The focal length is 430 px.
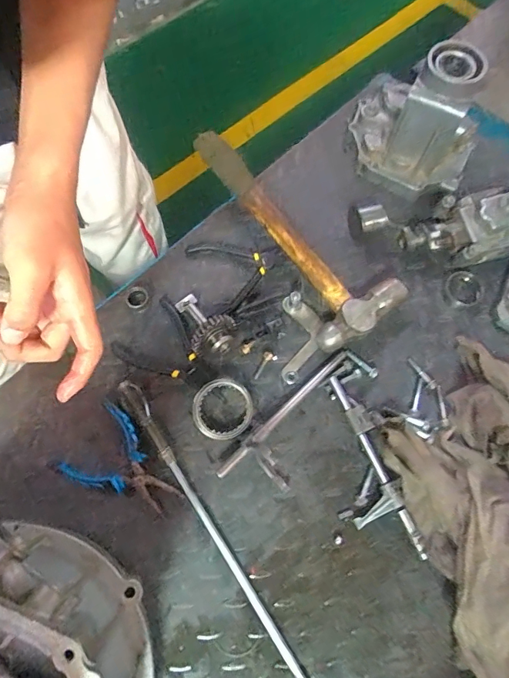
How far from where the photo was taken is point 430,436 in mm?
533

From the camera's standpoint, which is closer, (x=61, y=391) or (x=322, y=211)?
(x=61, y=391)

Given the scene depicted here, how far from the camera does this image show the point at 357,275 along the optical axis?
0.64 metres

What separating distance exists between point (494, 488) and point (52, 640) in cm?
45.5

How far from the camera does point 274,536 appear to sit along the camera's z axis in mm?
500

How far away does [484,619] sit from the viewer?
431 mm

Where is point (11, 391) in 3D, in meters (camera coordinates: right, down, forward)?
(-0.303, 0.065, 0.536)

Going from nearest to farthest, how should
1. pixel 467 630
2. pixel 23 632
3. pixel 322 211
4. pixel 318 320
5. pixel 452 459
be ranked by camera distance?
pixel 23 632 < pixel 467 630 < pixel 452 459 < pixel 318 320 < pixel 322 211

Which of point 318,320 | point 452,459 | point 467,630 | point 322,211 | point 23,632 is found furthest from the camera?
point 322,211

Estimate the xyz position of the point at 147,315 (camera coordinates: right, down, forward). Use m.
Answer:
(-0.147, -0.033, 0.594)

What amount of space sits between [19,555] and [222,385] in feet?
0.90

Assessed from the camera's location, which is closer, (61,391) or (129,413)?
(61,391)

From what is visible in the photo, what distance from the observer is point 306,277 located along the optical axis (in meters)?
0.59

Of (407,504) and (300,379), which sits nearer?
(407,504)

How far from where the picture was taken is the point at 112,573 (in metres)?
0.45

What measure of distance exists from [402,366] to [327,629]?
1.046ft

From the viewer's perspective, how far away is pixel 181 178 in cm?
157.6

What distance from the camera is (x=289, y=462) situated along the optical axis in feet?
1.76

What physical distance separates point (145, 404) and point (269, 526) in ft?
0.68

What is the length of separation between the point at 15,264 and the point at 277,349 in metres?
0.35

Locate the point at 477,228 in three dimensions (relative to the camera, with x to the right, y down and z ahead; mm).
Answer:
(305, -151, 598)

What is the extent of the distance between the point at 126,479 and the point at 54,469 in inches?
3.76

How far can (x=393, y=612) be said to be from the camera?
47.3 cm
